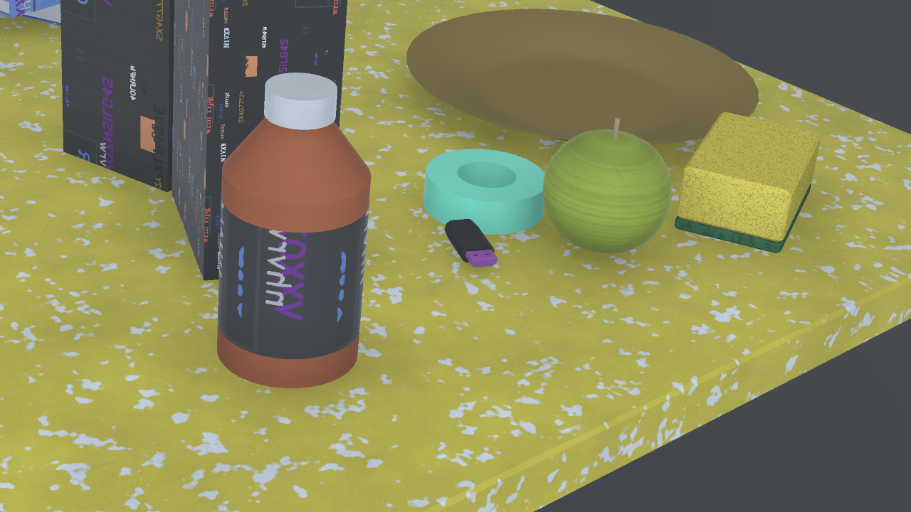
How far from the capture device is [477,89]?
1.04 metres

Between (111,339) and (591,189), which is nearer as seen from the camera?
(111,339)

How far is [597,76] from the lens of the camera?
3.554 ft

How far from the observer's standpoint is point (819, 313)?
2.754ft

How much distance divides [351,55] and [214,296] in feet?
1.07

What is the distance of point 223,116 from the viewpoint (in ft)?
2.54

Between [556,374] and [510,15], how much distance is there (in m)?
0.42

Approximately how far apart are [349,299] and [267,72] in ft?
0.38

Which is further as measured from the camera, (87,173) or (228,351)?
(87,173)

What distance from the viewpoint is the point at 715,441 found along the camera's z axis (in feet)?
5.21

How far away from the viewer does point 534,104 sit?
1033 mm

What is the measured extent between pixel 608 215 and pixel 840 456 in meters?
0.72

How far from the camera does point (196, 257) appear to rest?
82.4 centimetres

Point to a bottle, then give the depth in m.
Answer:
(292, 242), 0.701 m

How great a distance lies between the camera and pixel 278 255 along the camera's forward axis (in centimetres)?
70.4

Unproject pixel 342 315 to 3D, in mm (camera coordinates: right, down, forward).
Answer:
(-49, 26, 730)

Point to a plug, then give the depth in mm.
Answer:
[470, 242], 851 mm

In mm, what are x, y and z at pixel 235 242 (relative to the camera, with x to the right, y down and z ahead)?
(-93, -6, 712)

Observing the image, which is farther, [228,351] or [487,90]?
[487,90]
